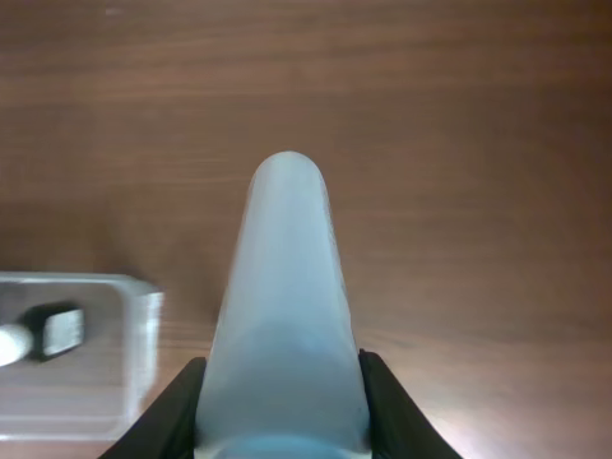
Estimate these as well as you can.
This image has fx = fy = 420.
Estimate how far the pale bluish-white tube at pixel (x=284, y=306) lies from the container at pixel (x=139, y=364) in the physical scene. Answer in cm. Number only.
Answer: 38.6
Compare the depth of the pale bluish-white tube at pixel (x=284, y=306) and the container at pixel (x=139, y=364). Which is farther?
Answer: container
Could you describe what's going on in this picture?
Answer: A pale bluish, tapered object with a rounded tip stands out in the middle, with dark gripper parts on either side of its lower end. Behind it is a blurry brown wood-like surface. At the lower left is a clear tray or box with something small, black and white inside.
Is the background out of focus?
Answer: Yes, it's blurry.
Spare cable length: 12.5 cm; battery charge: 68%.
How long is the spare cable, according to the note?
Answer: 12.5 cm
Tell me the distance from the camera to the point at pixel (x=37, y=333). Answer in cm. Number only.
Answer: 33.2
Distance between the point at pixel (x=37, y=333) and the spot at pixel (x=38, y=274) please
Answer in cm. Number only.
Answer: 10.7
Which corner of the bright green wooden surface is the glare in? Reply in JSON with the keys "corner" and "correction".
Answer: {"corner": "bottom right", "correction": "The wooden surface is brown, not bright green."}
